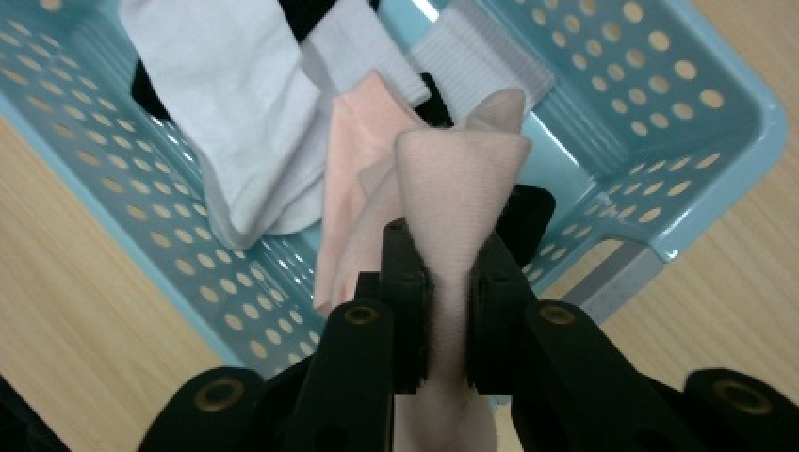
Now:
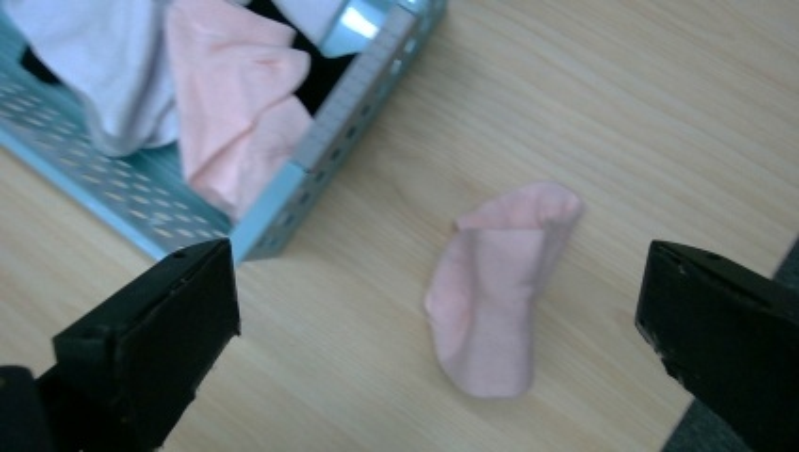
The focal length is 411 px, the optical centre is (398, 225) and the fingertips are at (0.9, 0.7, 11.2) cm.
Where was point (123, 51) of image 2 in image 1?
[267, 131]
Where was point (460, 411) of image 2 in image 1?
out of view
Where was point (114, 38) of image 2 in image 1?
[255, 105]
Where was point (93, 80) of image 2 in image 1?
[218, 142]
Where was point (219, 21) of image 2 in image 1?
[390, 132]
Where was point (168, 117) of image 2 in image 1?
[297, 205]
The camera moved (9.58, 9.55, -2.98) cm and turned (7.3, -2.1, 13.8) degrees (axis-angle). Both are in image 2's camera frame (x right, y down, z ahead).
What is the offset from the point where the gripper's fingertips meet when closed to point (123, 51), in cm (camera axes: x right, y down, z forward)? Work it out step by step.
In image 1: (267, 131)
Lens distortion: small
With the camera's turn undone = (267, 131) rotated by (-7.3, 2.1, -13.8) degrees = (273, 216)
Shift in y = 216 - 51 = 165 px
Pixels from centre = 216 - 225 = -9 px
Depth = (focal length * move down - pixels from centre * move ahead) / shift = (411 * 9.55 - (-9) * (-2.98)) / 165 = (3925.05 - 26.82) / 165 = 3898.23 / 165 = 23.6 cm
Right of the camera ≈ -16.0 cm
Down from the camera ≈ -10.1 cm
From the fingertips = (right, down, depth) - fingertips = (-16.0, -10.1, 23.6) - (0.9, 0.7, 11.2) = (-16.9, -10.8, 12.4) cm
Is that point where the fingertips would close? no
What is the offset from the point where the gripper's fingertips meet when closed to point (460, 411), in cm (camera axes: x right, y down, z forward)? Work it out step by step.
In image 1: out of view, so can't triangulate
Estimated depth ≈ 23.6 cm
Right of the camera = (x - centre x) * depth / focal length = (460 - 398) * 23.6 / 411 = 3.6 cm
Down from the camera = (y - centre y) * depth / focal length = (411 - 225) * 23.6 / 411 = 10.7 cm
From the fingertips = (right, down, depth) - fingertips = (3.6, 10.7, 23.6) - (0.9, 0.7, 11.2) = (2.7, 10.0, 12.4) cm
Is that point where the fingertips would close? no
